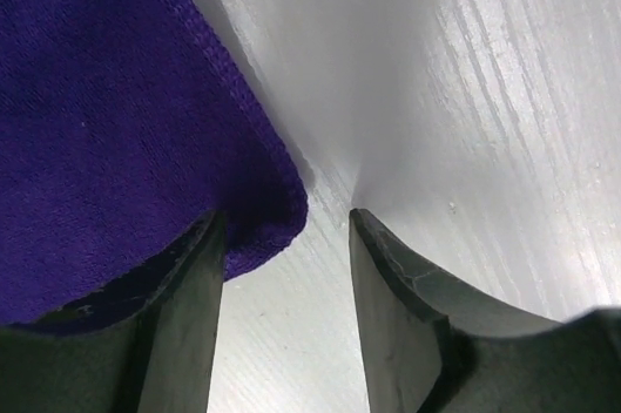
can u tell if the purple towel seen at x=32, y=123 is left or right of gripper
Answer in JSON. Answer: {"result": "left"}
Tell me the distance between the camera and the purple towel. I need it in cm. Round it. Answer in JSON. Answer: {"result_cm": 15}
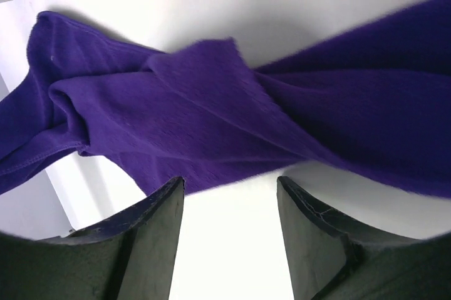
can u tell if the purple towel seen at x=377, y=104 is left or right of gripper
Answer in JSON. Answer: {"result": "right"}
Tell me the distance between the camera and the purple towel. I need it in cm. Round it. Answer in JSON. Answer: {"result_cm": 10}
